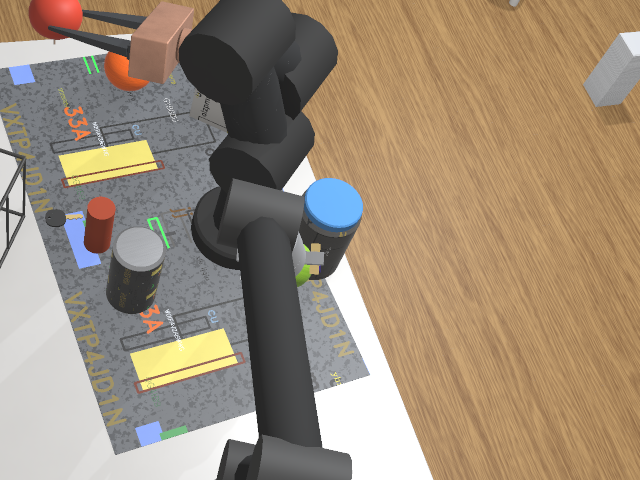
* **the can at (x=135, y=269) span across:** 0.2 ft
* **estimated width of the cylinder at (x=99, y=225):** 0.1 ft
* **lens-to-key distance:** 4.5 ft
